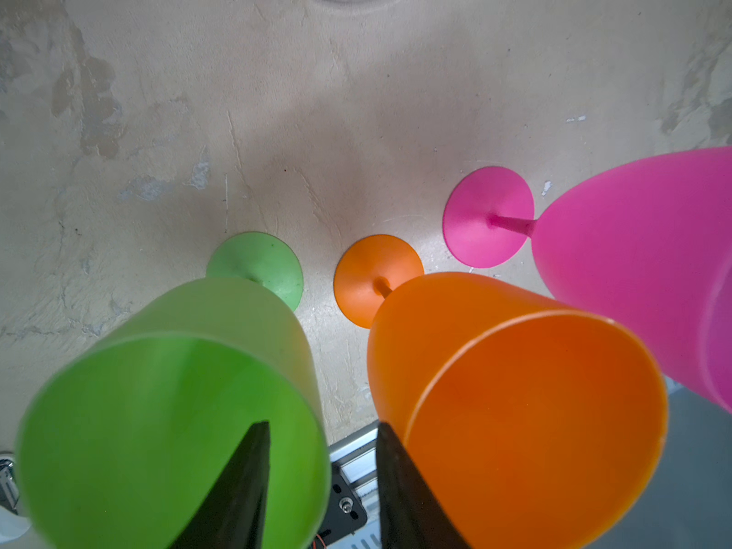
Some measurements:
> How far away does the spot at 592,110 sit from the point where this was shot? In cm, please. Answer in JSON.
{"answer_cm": 25.9}
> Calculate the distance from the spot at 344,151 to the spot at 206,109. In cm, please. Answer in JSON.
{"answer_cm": 9.9}
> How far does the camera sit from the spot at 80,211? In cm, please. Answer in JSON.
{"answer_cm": 19.0}
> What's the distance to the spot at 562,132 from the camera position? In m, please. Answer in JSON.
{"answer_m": 0.258}
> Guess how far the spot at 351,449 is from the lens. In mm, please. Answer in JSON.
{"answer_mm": 292}
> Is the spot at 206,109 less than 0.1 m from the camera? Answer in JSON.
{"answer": false}
